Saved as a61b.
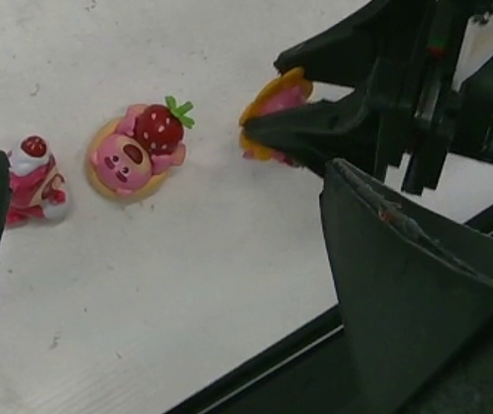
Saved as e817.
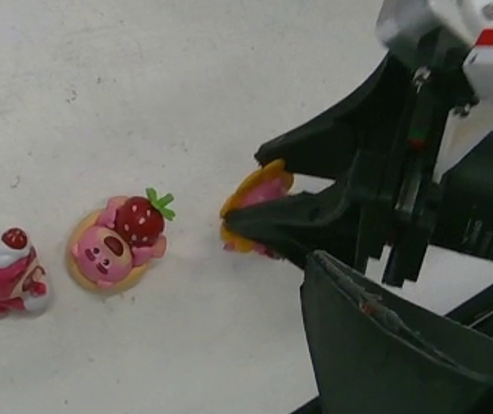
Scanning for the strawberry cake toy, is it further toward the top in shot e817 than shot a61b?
no
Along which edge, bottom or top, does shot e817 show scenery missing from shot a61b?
top
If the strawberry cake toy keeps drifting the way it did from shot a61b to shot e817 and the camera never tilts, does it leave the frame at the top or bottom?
bottom
